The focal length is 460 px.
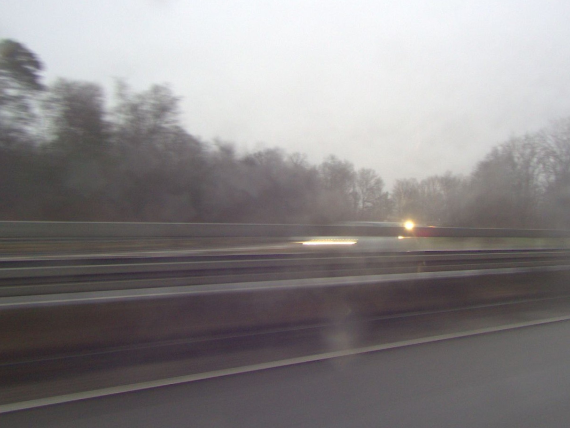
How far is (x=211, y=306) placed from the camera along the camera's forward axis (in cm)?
663

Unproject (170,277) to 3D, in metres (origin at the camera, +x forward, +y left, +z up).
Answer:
(6.14, 1.52, -0.81)

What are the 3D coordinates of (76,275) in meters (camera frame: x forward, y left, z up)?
(5.59, 2.52, -0.71)

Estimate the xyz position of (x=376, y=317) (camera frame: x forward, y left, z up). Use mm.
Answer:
(6924, -1369, -1490)

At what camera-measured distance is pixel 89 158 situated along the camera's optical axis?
3504 cm

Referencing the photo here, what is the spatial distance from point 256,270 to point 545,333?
13.3ft

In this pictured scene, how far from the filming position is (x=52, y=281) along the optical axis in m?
5.49

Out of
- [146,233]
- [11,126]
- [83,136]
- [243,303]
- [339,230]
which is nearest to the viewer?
[146,233]

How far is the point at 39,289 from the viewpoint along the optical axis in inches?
211

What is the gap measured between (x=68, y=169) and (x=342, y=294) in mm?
30956

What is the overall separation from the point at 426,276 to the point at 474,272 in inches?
67.0

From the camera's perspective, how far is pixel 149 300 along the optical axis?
6975 millimetres

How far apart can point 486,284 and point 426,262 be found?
5.52ft

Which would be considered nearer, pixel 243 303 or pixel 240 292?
pixel 243 303

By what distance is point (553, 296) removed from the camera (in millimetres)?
9512

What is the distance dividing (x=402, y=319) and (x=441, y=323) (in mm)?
663

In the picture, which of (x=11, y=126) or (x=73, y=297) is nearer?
(x=73, y=297)

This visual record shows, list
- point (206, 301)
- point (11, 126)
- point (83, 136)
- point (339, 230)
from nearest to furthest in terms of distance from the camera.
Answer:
point (206, 301)
point (339, 230)
point (83, 136)
point (11, 126)

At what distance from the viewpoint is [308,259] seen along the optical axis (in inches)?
287

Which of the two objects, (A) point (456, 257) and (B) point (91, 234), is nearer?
(B) point (91, 234)

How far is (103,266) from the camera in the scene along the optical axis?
5.69 m

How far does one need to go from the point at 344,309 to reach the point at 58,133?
3256cm

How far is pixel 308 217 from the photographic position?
7531 mm
